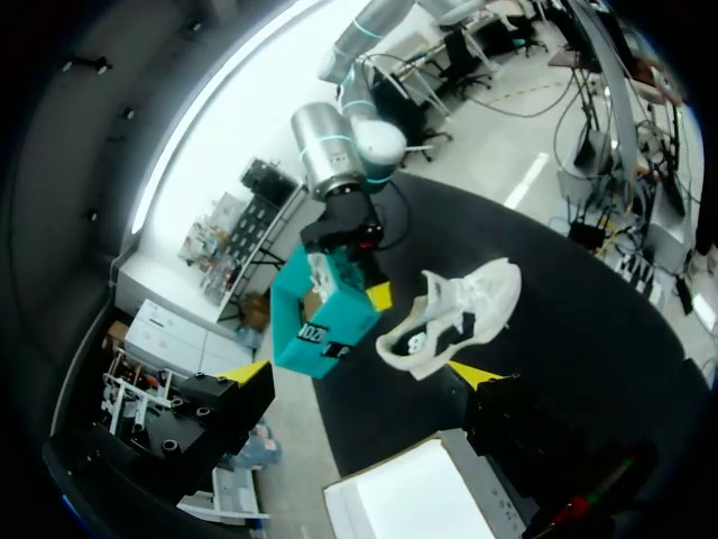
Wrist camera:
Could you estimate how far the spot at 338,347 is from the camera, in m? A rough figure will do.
0.60
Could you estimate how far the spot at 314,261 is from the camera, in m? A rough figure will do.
0.79
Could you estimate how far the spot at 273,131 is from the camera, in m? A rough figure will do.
2.50
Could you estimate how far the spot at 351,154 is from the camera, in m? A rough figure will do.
0.34
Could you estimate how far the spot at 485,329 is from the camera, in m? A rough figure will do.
0.35
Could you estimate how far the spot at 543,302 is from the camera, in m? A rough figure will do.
0.31
